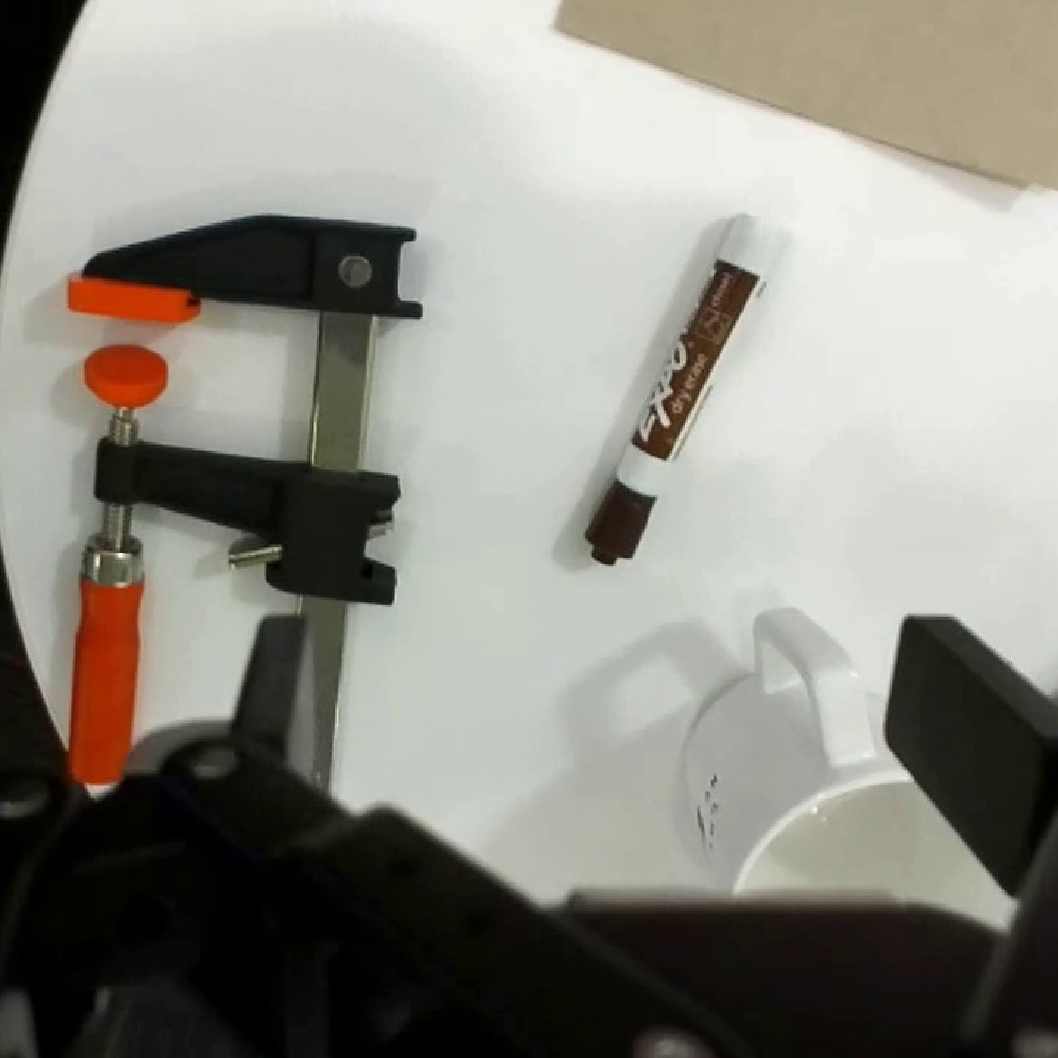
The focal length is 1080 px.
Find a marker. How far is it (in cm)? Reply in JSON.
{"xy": [682, 388], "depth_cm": 33.8}
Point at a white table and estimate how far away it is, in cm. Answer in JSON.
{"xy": [269, 116], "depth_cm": 32.4}
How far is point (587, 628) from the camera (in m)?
0.385
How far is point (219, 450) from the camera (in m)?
0.357
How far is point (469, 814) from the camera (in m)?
0.409
